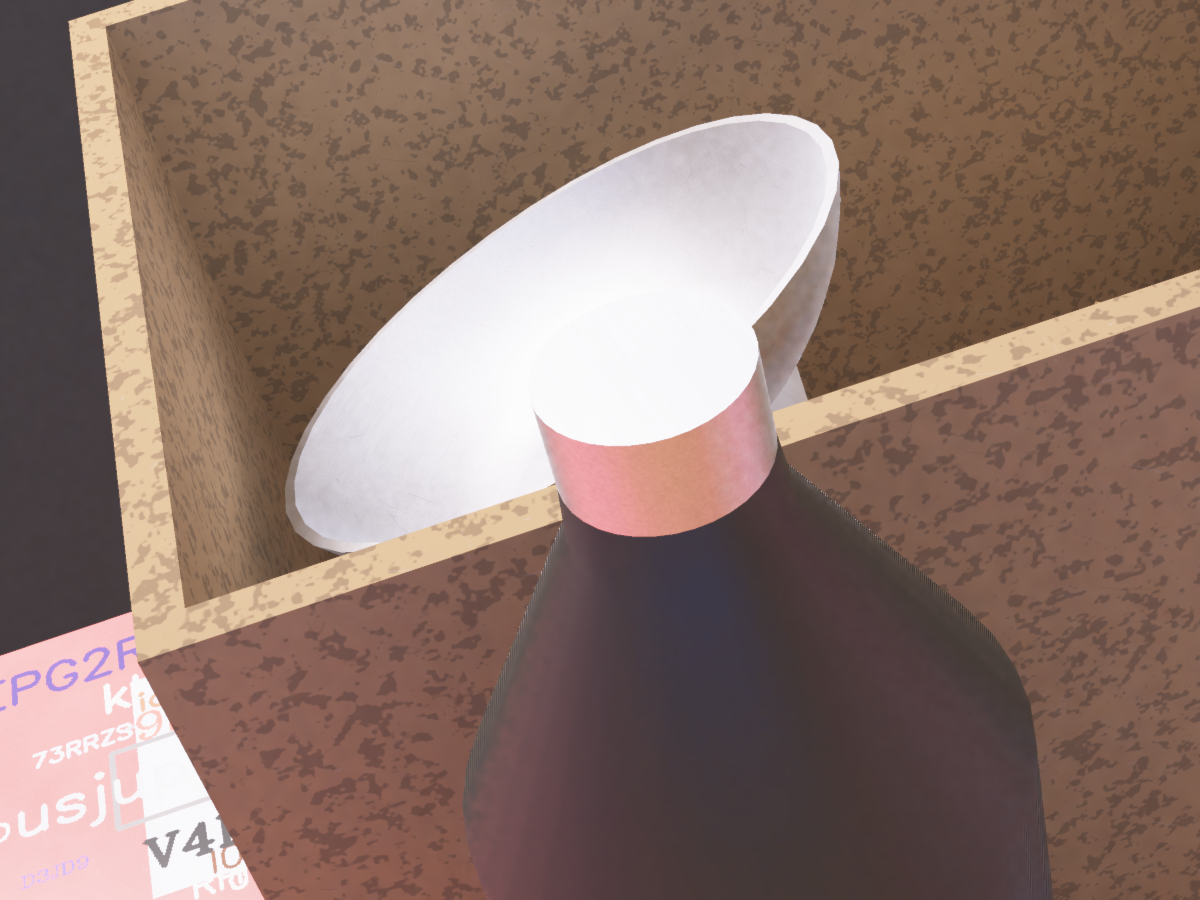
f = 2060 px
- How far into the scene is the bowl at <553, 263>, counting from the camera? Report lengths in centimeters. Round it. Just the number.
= 58
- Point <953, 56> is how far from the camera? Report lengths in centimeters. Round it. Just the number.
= 64
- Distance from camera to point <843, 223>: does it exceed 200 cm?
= No
